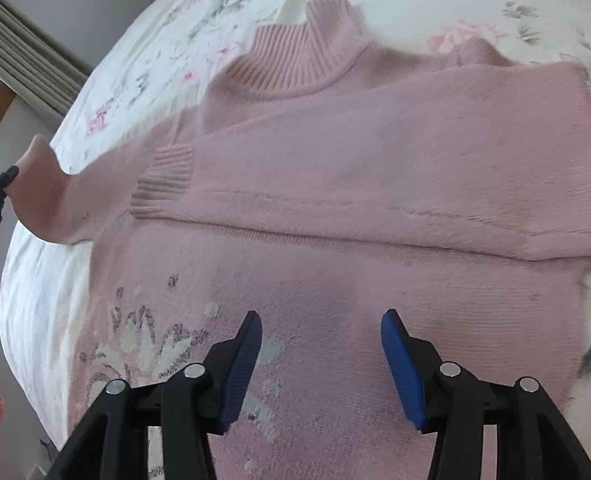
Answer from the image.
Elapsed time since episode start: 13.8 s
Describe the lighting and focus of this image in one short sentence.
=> The scene is evenly lit with soft light, and the fabric is mostly in clear focus.
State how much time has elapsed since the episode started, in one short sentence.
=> 13.8 seconds have elapsed since the episode started.
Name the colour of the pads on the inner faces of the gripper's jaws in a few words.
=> Blue
From this vantage point, how far off is the spot at pixel (389, 452)?
=> 10.9 centimetres
Which is closest to the camera between the ribbed cuff located at (165, 181) and the pink knitted sweater located at (367, 170)?
=> the pink knitted sweater
What's the distance to the spot at pixel (179, 274) from the camera position?
=> 21.9 centimetres
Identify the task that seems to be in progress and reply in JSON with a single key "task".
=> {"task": "folding a sweater on a bed"}
